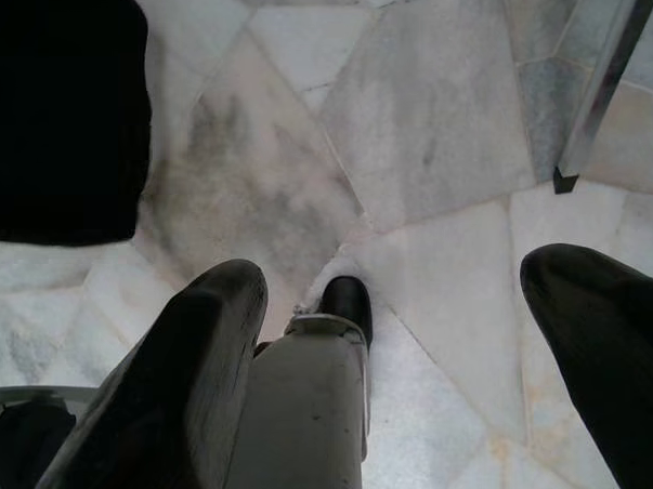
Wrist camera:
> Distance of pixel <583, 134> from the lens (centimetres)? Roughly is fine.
52 centimetres or so.
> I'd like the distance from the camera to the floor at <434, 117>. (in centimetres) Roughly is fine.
Roughly 61 centimetres.
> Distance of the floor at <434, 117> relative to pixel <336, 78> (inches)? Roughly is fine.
Best guess: 6 inches.
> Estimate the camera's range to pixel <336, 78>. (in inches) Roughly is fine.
The camera is 24 inches from pixel <336, 78>.
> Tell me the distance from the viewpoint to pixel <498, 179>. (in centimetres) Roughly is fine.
Estimated at 60 centimetres.
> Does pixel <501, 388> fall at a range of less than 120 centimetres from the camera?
Yes.
